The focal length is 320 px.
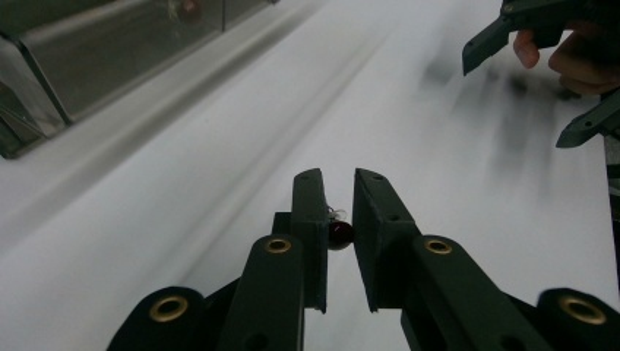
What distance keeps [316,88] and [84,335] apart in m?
0.192

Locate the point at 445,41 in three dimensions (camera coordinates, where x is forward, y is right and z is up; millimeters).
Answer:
(304, 132, 129)

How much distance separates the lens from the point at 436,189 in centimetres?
19.8

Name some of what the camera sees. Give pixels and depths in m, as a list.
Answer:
- small dark red bead [338,234]: 0.090 m

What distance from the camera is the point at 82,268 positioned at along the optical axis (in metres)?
0.137

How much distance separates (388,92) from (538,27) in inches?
4.32

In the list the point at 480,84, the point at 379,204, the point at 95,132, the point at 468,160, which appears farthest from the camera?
the point at 480,84

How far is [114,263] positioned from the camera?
140 millimetres

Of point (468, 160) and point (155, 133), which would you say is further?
point (468, 160)

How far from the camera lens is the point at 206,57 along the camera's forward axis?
232 millimetres

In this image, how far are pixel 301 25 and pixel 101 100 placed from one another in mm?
215

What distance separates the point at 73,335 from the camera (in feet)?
0.403

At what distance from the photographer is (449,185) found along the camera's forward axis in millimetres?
201

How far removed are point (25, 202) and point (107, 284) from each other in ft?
0.196

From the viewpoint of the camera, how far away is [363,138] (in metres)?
0.212

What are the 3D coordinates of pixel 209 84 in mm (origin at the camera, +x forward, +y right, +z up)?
(216, -67, 62)

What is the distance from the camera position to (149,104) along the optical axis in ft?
0.643

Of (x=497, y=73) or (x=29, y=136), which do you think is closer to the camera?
(x=29, y=136)
